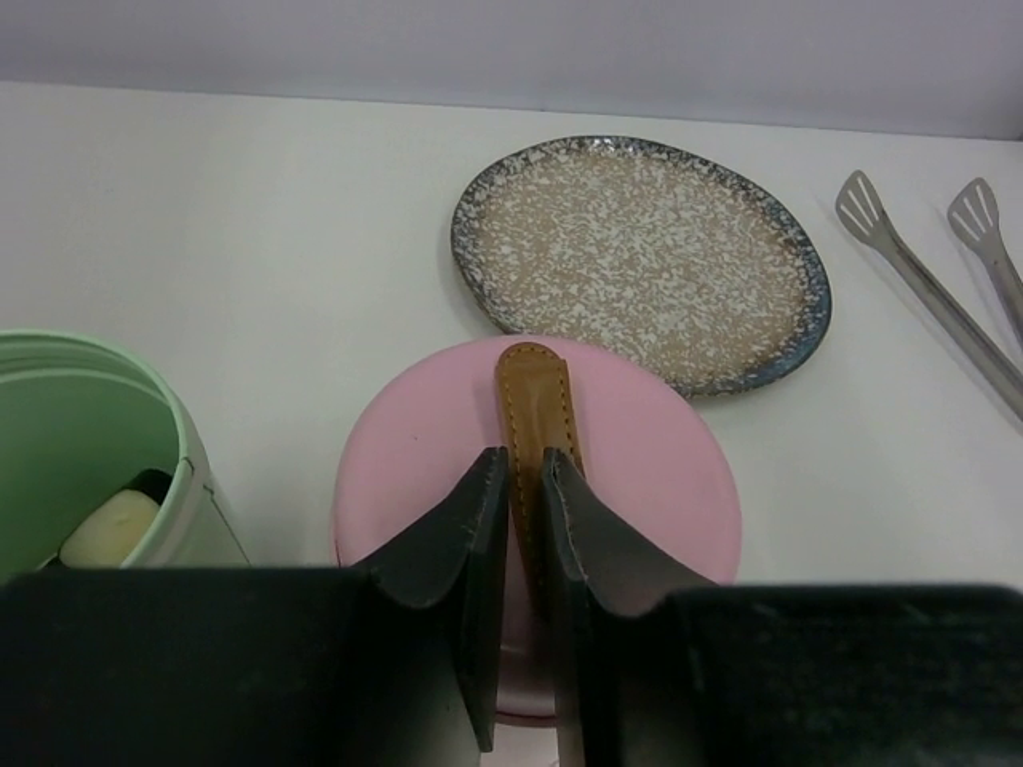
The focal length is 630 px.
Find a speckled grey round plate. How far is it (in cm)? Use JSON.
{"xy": [636, 248], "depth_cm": 46.5}
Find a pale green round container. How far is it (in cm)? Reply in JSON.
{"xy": [90, 416], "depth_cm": 20.7}
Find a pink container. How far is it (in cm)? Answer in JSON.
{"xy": [656, 459], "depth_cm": 16.3}
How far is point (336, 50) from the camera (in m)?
0.553
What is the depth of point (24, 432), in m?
0.205
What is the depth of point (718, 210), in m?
0.507
